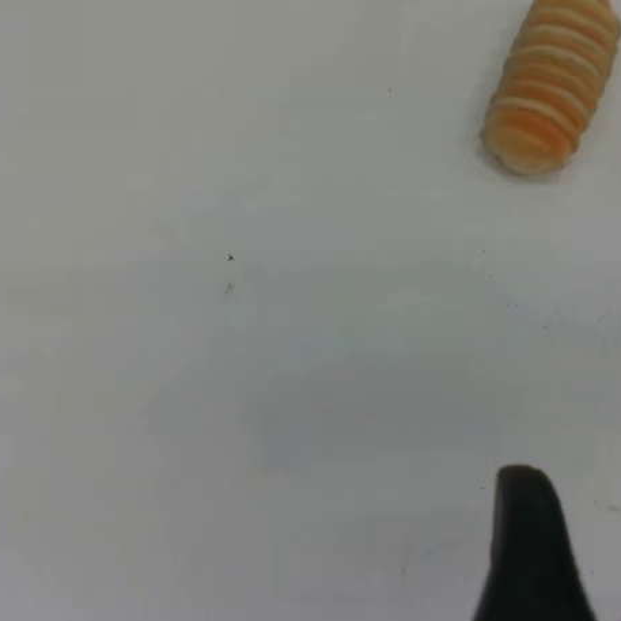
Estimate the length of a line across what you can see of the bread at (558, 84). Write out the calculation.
True span ≈ 6.2 cm
Endpoints: (506, 65), (599, 100)
Span in pixels = √((599 − 506)² + (100 − 65)²) = 99 px
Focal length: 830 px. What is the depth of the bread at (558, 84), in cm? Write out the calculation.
Distance = focal length × true span ÷ span in pixels = 830 × 6.2 ÷ 99 = 52.0 cm
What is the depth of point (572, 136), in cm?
50.5
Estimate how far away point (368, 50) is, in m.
0.578
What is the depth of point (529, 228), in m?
0.510
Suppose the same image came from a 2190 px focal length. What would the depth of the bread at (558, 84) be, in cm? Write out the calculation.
Distance = focal length × true span ÷ span in pixels = 2190 × 6.2 ÷ 99 = 137.2 cm
